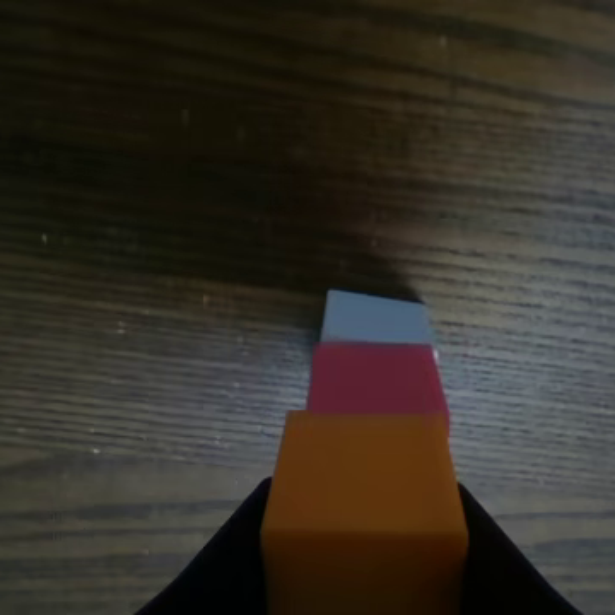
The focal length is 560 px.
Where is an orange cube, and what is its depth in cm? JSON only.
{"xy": [364, 538], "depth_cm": 7.2}
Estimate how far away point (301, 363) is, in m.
0.15
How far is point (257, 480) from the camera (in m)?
0.17
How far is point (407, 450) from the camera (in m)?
0.09
